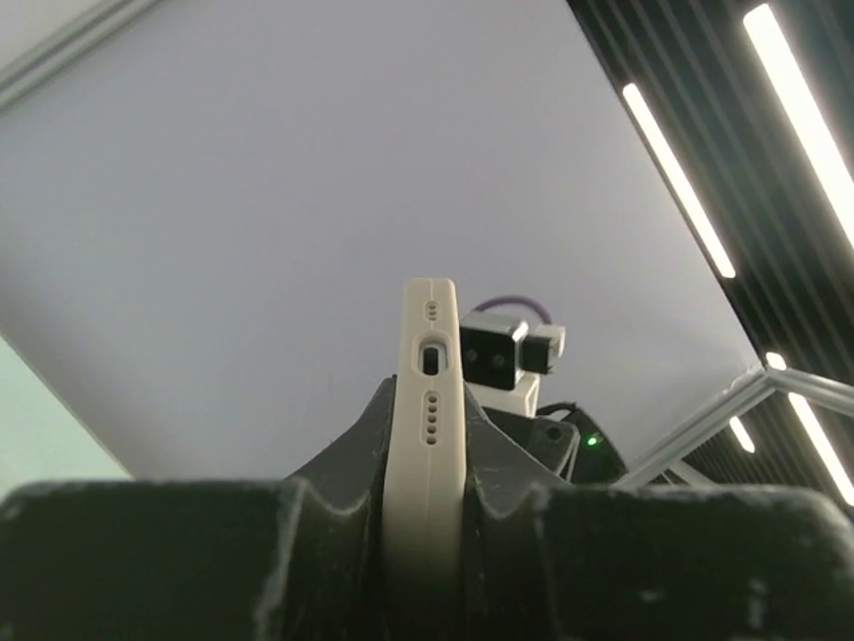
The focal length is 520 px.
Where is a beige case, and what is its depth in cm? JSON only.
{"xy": [424, 473], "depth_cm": 8.3}
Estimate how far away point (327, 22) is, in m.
0.763
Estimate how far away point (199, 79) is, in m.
0.751
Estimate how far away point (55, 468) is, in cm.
62.7
